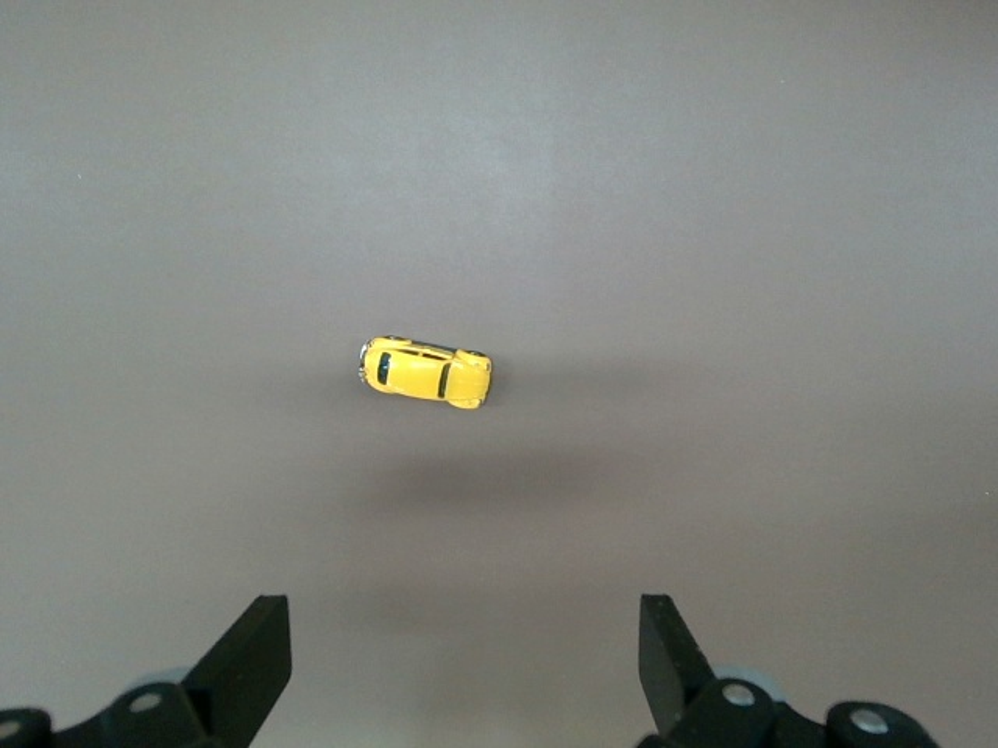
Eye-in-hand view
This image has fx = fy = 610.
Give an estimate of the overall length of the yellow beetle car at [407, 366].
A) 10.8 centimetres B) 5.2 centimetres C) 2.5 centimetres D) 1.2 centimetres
A
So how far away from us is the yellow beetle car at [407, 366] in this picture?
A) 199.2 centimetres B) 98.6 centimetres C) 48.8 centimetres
C
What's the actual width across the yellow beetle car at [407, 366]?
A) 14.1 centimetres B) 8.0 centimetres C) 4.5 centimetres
C
